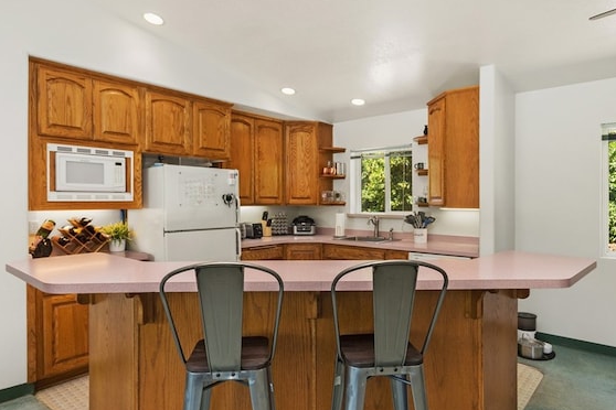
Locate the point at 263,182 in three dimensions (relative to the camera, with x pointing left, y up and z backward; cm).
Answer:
(54, 28, -475)

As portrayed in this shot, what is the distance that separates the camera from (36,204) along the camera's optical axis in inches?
115

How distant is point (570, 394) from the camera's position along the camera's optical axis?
2686 mm

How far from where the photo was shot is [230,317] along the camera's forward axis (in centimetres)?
140

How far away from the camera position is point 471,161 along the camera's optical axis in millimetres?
3527

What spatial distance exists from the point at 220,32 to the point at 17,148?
179 centimetres

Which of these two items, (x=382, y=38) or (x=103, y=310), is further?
(x=382, y=38)

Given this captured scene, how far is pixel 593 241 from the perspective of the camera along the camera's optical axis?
3.43 metres

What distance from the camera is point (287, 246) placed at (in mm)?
4494

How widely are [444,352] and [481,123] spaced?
226 cm

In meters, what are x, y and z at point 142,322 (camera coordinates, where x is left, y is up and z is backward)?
(0.74, -0.53, -1.74)

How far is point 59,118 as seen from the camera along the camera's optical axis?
3.00 m

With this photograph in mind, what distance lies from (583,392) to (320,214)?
3.42 m

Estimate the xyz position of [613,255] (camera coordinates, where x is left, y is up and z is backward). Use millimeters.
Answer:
(-2749, -453, -3439)

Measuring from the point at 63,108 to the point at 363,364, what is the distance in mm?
2952

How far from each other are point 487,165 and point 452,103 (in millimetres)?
721

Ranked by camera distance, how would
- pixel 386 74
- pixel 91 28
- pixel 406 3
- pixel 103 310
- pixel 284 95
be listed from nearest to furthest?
pixel 103 310, pixel 406 3, pixel 91 28, pixel 386 74, pixel 284 95

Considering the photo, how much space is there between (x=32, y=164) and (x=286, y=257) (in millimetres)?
2572

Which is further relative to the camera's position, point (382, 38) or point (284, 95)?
point (284, 95)

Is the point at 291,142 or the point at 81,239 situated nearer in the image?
the point at 81,239

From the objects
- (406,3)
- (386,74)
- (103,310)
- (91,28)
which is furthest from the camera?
(386,74)

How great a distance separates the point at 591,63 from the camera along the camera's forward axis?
3.19 meters

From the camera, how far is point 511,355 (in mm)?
2212
